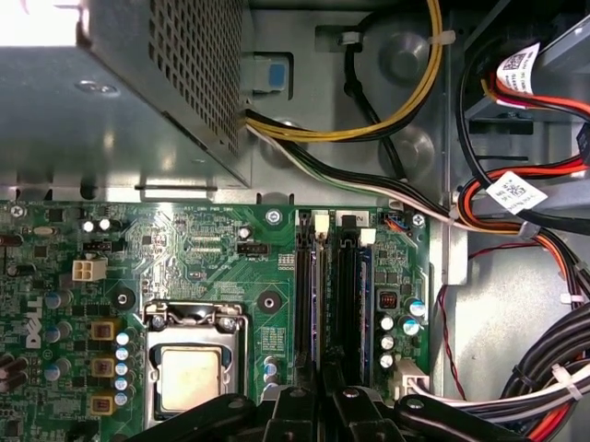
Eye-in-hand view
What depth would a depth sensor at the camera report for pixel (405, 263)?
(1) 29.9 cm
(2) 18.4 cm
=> 2
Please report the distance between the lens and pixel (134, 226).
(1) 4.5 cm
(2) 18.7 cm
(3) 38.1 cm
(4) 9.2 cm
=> 2
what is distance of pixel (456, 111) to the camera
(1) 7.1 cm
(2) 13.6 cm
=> 2
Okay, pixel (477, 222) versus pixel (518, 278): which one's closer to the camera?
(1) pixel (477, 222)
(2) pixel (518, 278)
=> 1
